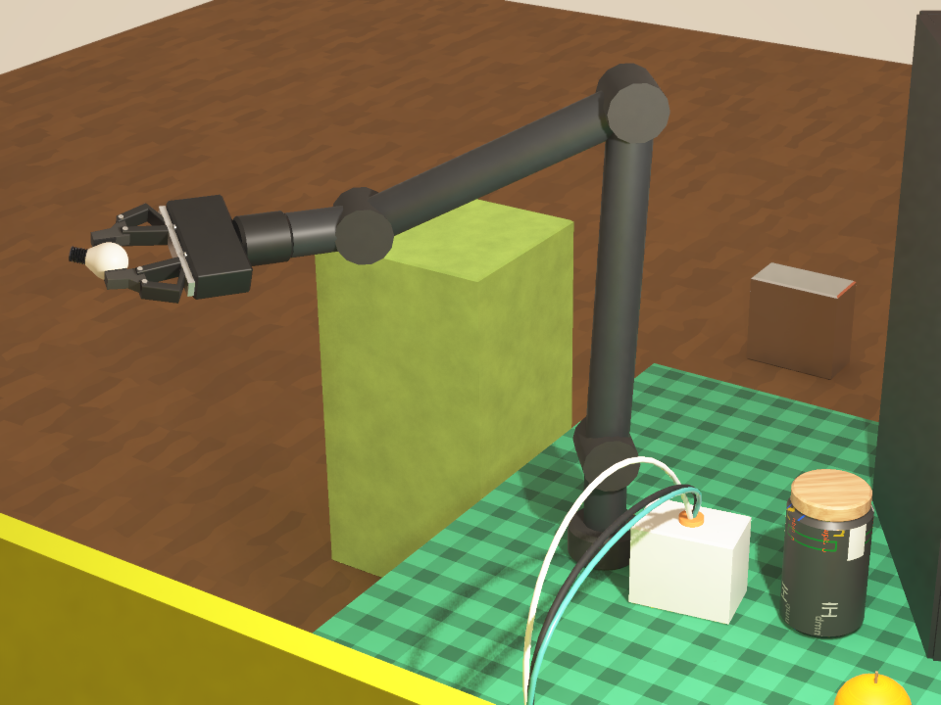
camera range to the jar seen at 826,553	154 cm
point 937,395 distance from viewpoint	151 cm
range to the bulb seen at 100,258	152 cm
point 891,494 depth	170 cm
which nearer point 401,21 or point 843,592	point 843,592
